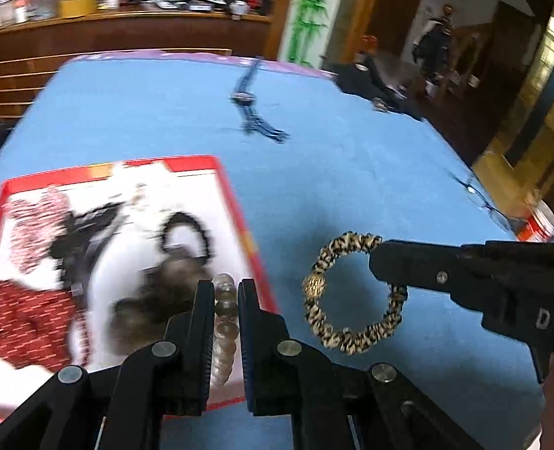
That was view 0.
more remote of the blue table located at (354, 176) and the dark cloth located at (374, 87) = The dark cloth.
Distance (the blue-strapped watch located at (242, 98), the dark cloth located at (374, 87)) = 36.3 centimeters.
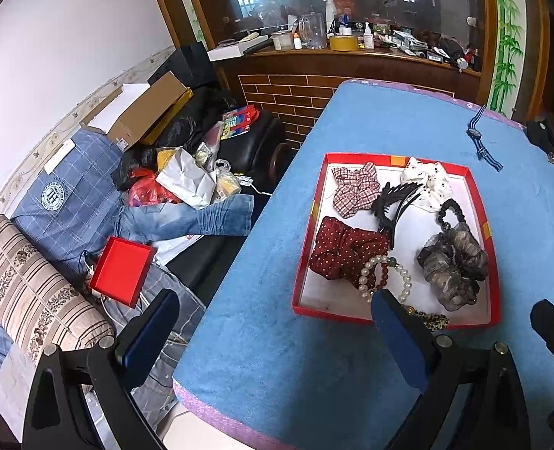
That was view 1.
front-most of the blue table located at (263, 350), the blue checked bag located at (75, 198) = The blue table.
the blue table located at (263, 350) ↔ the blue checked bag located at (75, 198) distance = 102.0 centimeters.
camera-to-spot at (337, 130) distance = 46.2 centimeters.
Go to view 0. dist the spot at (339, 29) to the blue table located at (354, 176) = 70.2 centimeters.
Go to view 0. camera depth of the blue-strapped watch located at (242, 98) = 49.8 centimeters.
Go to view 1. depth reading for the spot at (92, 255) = 77.9 centimeters.
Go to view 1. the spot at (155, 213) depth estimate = 76.5 centimeters.
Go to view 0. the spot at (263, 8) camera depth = 70.8 centimeters.
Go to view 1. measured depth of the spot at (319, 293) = 26.8 centimeters.
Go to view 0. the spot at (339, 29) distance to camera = 85.1 centimeters.
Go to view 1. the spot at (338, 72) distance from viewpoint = 73.6 centimeters.
